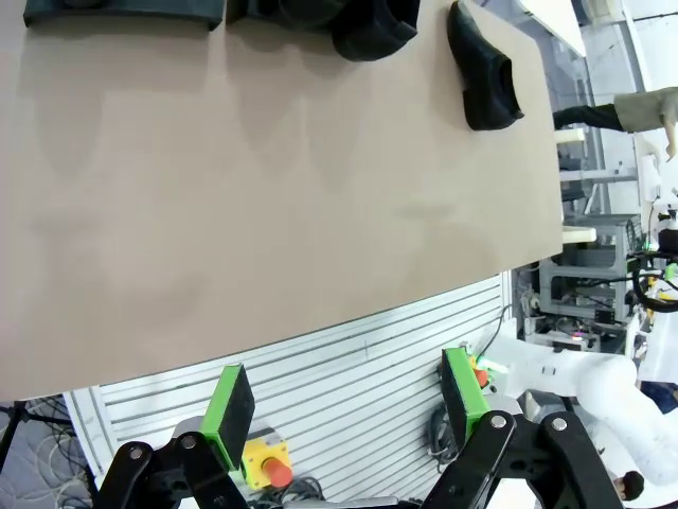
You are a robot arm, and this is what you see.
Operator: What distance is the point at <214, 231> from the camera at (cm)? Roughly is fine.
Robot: 41 centimeters
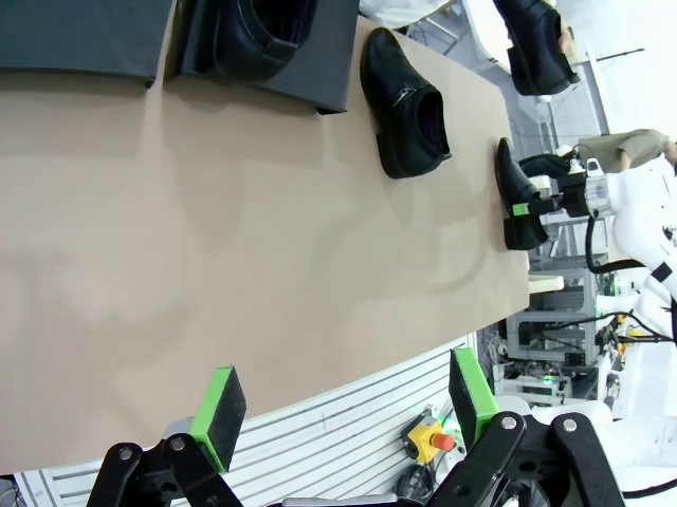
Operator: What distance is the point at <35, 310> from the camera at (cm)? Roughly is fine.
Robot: 28 centimeters
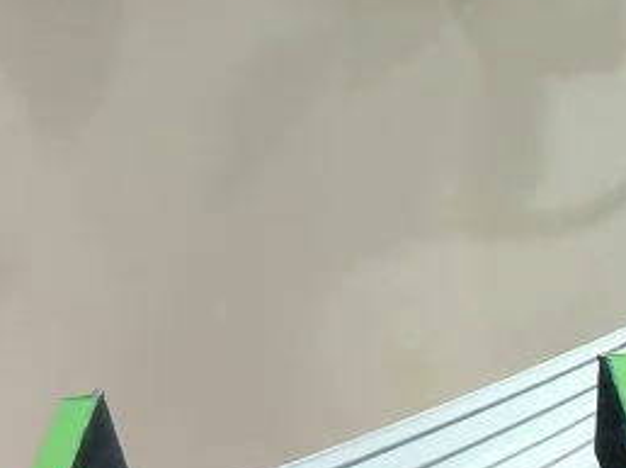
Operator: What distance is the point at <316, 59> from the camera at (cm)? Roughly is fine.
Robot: 51 centimeters
